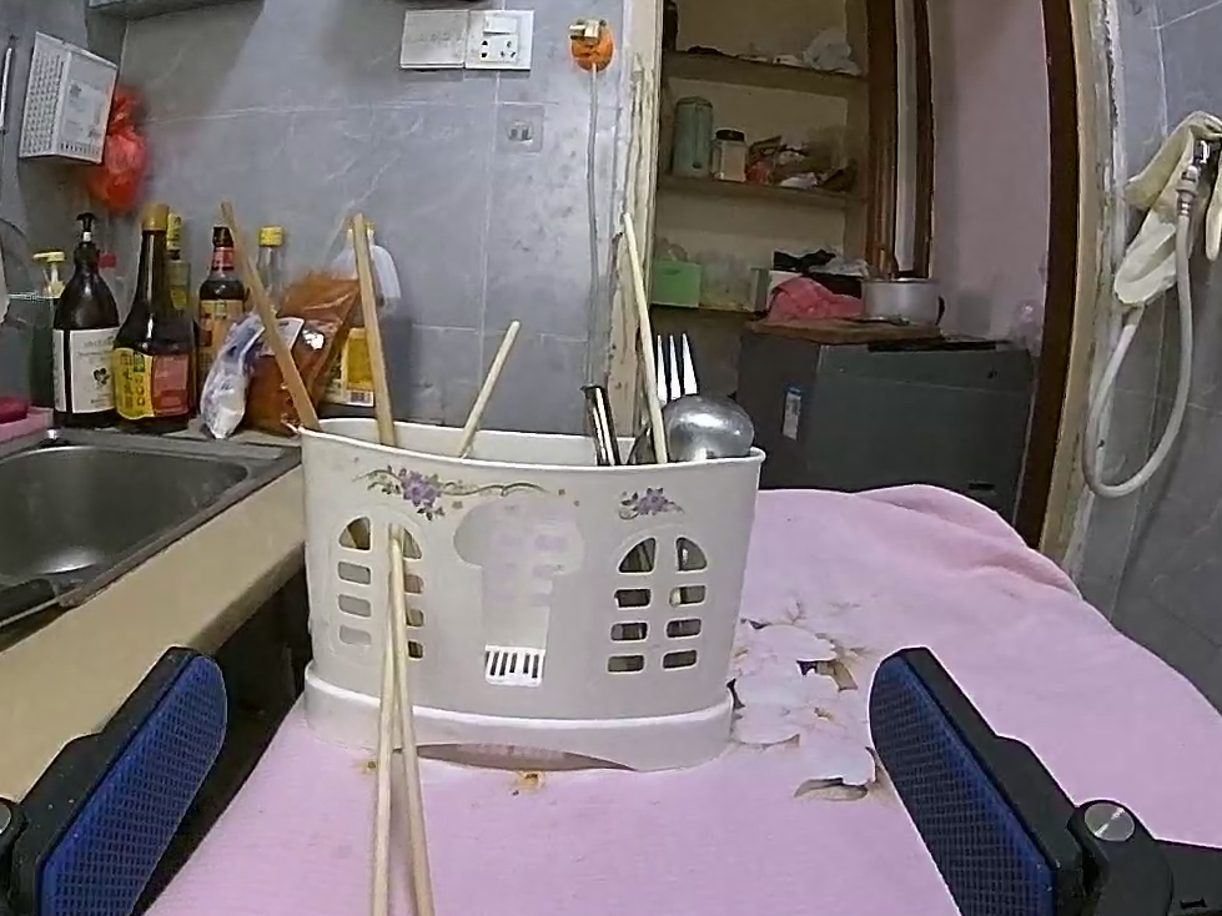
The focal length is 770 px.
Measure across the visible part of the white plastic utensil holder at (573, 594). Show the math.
True size ≈ 17.3 cm
Edge pixels: (307, 580), (737, 611)
Apparent size = √((737 - 307)² + (611 - 580)²) = 431 px
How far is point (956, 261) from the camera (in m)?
1.714
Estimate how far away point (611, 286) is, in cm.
95.4
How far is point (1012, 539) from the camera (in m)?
0.540
